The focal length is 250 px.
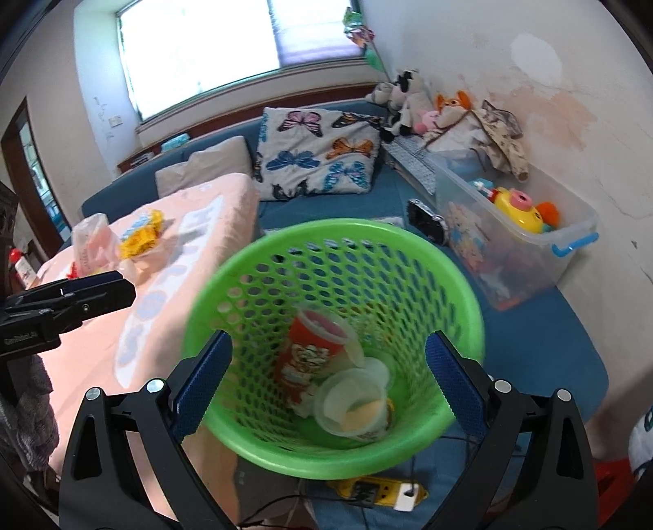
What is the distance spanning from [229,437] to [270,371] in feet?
0.611

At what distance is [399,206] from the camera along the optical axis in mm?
906

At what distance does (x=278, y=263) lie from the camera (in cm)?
31.2

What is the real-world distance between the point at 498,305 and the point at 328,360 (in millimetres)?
439

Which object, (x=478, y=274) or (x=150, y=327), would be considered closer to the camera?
(x=150, y=327)

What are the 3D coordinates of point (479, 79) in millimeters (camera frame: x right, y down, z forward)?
(529, -646, 586)

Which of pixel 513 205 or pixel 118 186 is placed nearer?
pixel 513 205

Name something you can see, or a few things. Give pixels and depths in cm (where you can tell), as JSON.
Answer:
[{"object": "clear storage box", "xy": [531, 244]}, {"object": "clear plastic cup", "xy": [351, 404]}, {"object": "red printed cup", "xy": [310, 355], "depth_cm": 29.8}, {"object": "green mesh basket", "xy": [327, 228]}, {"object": "yellow power strip", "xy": [380, 491]}]

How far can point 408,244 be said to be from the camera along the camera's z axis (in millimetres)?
265

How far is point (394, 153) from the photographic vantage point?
3.436 feet

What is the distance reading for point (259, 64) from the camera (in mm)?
1467

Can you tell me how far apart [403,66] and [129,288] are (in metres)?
1.529

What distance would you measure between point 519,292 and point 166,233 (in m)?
0.771

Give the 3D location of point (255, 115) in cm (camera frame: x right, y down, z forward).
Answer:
(-45.6, -91.6, 132.2)

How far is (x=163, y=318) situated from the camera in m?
0.250

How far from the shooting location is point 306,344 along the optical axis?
11.84 inches

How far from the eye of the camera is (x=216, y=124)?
1.311 meters

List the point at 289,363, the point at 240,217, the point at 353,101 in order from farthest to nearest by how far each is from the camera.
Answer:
the point at 353,101, the point at 240,217, the point at 289,363
